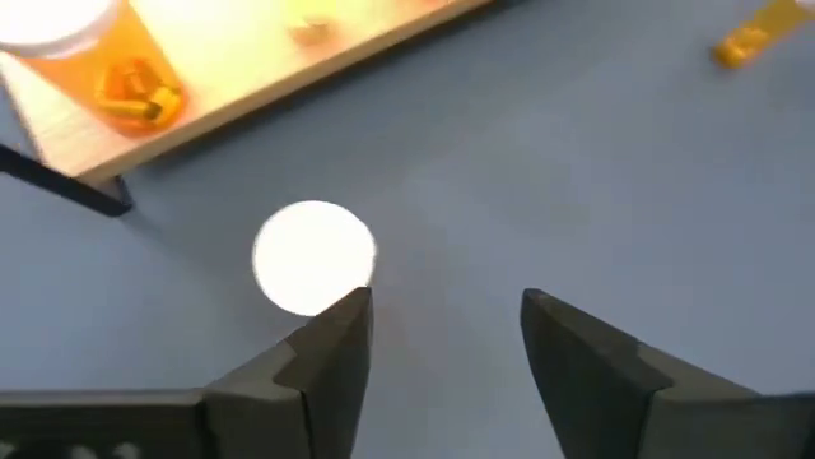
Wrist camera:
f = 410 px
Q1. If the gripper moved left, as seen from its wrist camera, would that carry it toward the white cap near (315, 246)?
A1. Yes.

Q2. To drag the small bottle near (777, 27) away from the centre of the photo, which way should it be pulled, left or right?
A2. Right.

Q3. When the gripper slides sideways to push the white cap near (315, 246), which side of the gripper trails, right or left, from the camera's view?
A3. Right.

